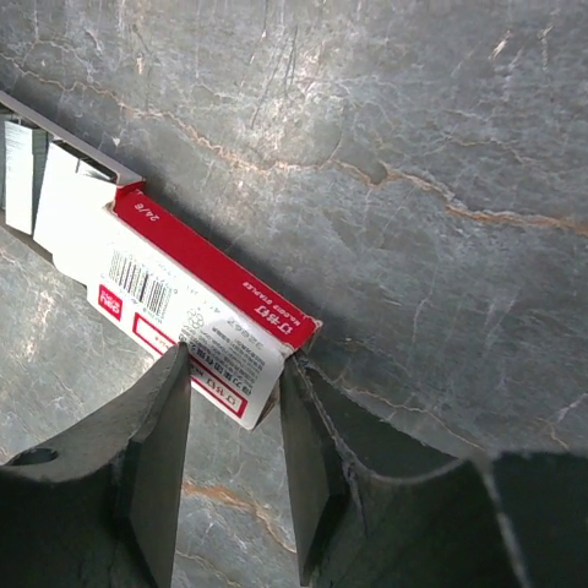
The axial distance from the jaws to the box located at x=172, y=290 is 10 mm.
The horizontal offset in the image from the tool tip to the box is 17 mm left.
